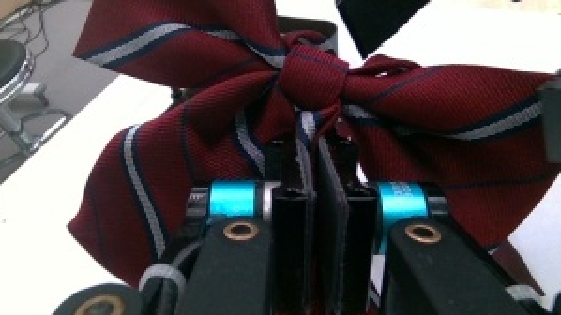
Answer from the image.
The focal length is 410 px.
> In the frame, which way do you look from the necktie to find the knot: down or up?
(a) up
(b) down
a
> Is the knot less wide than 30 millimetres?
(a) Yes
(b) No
a
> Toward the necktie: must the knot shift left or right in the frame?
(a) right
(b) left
a
